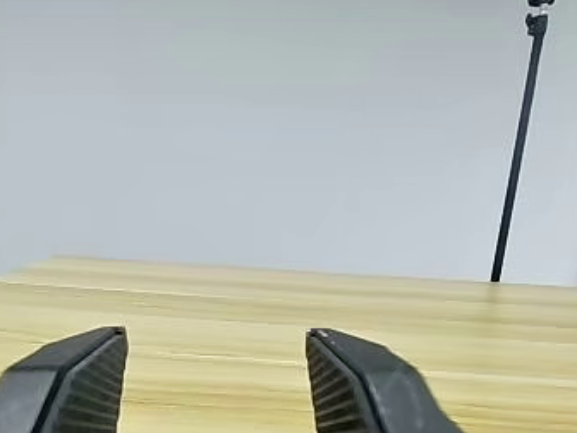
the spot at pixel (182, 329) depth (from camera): 53cm.
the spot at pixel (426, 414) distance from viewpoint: 7cm.
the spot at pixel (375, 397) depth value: 7cm.
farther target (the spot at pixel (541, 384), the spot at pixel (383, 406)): The spot at pixel (541, 384).
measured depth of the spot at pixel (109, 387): 8cm.
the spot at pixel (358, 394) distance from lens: 7cm.
